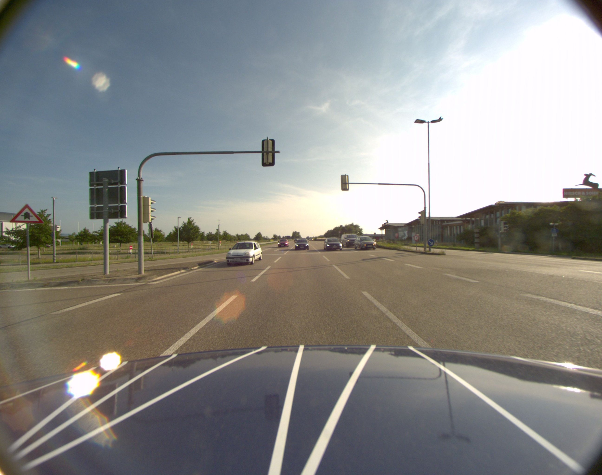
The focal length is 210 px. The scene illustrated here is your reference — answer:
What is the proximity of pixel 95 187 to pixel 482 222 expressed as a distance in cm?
6075

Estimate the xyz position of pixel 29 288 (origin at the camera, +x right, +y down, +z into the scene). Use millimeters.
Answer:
(-10003, 1799, 7751)

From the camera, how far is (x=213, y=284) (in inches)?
320

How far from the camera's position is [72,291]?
24.7 ft

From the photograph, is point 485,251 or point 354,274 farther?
point 485,251

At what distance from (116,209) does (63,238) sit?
36494 millimetres

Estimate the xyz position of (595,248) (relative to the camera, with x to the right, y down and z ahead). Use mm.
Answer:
(31136, 902, 22407)

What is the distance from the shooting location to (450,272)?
896cm

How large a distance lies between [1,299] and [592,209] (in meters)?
42.0

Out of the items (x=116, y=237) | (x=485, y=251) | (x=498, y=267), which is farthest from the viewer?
(x=116, y=237)

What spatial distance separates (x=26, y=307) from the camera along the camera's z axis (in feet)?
19.1

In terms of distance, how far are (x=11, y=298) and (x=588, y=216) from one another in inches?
1633

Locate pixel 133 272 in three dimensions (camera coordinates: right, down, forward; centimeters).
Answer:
(-866, 167, 1088)

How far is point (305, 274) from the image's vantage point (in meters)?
9.64

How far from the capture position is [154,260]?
1803 cm

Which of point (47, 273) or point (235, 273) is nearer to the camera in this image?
point (235, 273)

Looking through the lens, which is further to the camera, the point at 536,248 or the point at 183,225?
the point at 183,225

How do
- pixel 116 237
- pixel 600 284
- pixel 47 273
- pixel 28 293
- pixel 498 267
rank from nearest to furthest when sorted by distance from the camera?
pixel 600 284
pixel 28 293
pixel 498 267
pixel 47 273
pixel 116 237

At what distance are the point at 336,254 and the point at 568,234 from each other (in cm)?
2941

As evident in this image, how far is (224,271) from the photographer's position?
36.5 ft

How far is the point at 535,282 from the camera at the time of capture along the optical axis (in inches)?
268

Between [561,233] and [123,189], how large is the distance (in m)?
42.0

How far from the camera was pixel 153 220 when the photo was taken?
9.60 metres
